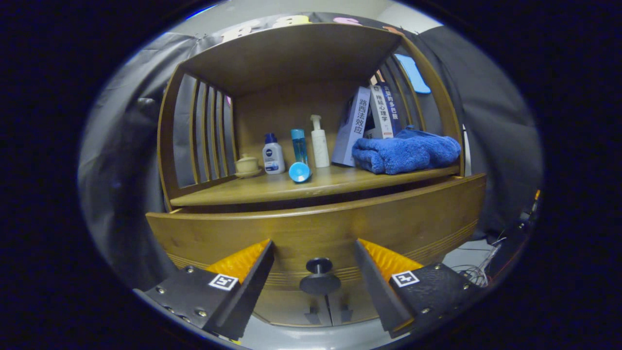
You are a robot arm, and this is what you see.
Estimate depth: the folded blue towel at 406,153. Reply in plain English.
The folded blue towel at 406,153 appears at a camera distance of 7.6 in.
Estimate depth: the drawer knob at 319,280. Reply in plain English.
The drawer knob at 319,280 appears at a camera distance of 4.4 in.
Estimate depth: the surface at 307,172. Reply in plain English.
The surface at 307,172 appears at a camera distance of 9.0 in.
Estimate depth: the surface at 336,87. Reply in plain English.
The surface at 336,87 appears at a camera distance of 19.4 in.
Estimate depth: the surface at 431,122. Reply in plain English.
The surface at 431,122 appears at a camera distance of 21.7 in.
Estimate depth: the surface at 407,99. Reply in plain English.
The surface at 407,99 appears at a camera distance of 11.8 in.
